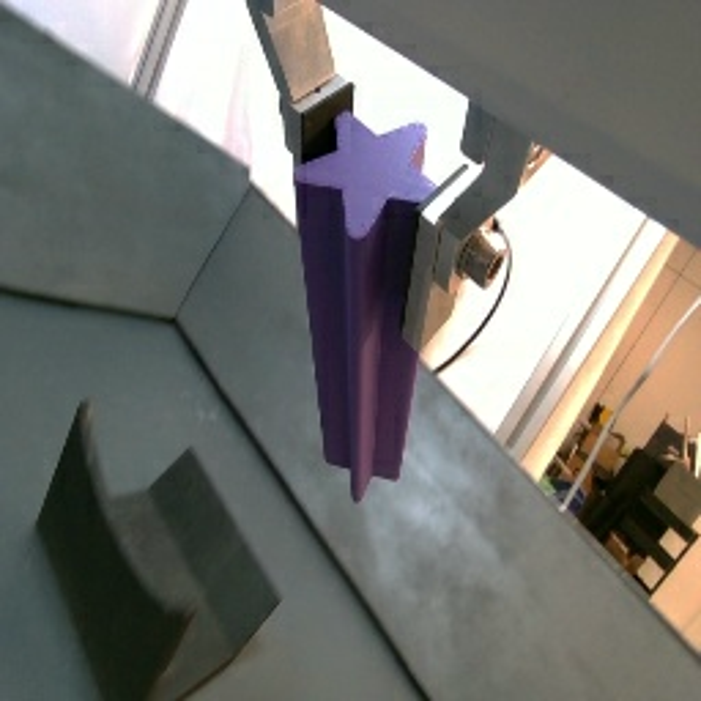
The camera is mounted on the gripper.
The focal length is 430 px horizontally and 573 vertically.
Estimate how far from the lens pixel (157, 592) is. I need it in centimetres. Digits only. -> 21.1
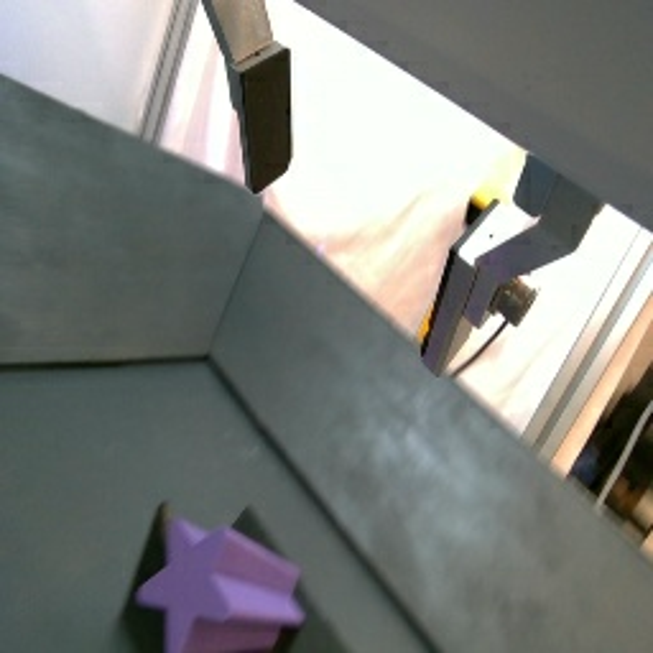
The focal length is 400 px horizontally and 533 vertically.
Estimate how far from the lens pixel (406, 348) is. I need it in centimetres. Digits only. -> 52.4
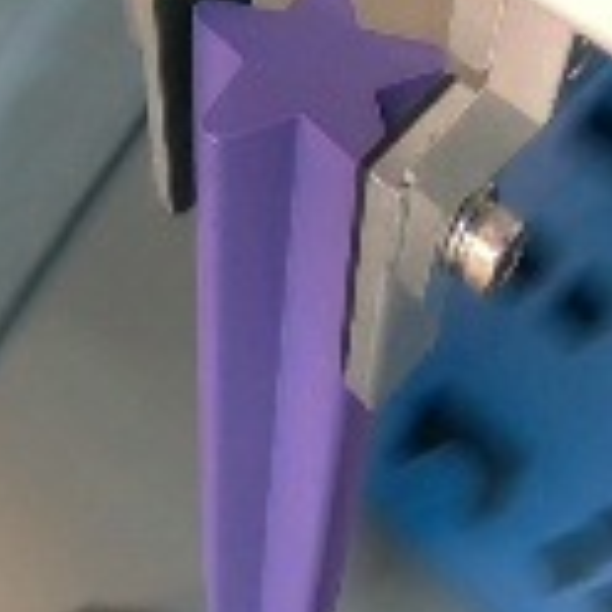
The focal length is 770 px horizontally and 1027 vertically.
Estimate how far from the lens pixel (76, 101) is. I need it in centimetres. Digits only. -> 48.3
